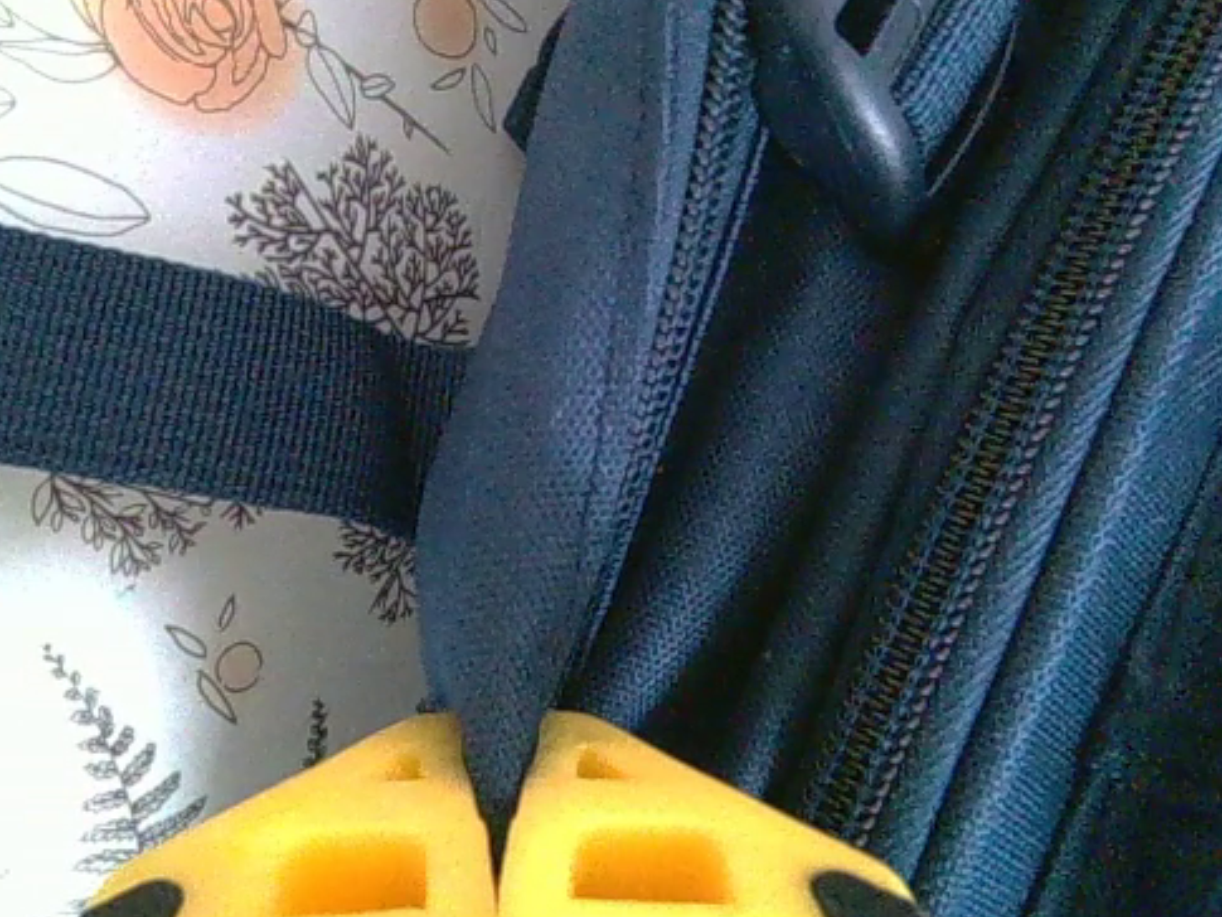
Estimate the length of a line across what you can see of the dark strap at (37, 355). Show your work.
Actual span ≈ 2.6 cm
Edge pixels: (12, 463), (65, 243)
Apparent span = √((65 − 12)² + (463 − 243)²) = 226 px
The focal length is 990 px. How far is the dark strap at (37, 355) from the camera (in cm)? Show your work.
Depth = focal length × actual span ÷ apparent span = 990 × 2.6 ÷ 226 = 11.4 cm
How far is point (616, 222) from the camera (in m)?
0.087
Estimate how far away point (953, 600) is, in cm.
9.4
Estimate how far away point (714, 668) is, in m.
0.105
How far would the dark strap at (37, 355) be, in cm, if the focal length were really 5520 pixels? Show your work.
Depth = focal length × actual span ÷ apparent span = 5520 × 2.6 ÷ 226 = 63.5 cm
